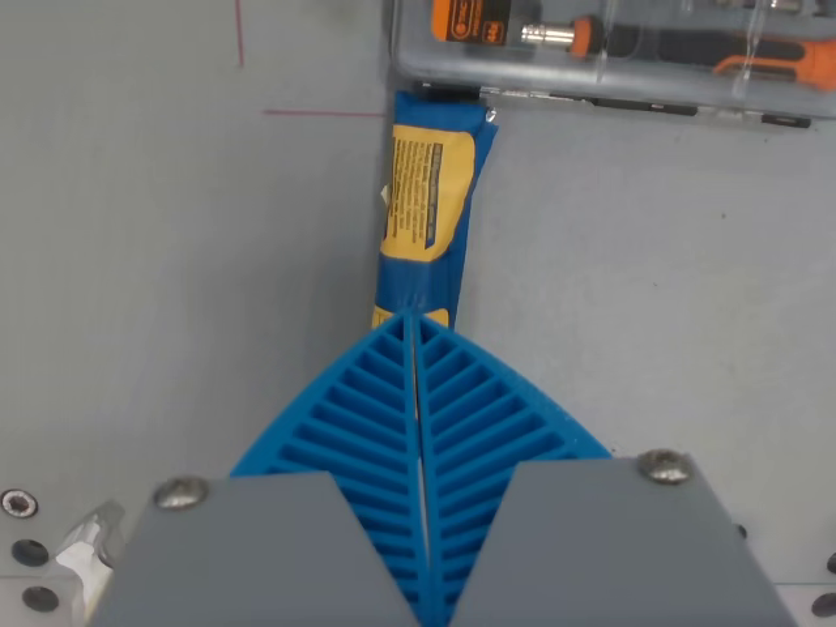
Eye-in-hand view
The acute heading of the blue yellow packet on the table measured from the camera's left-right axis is 83 degrees.
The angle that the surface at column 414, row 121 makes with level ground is 37 degrees.
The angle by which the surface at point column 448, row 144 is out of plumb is 78 degrees.
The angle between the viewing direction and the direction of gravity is 26 degrees.
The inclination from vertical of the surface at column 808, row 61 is 86 degrees.
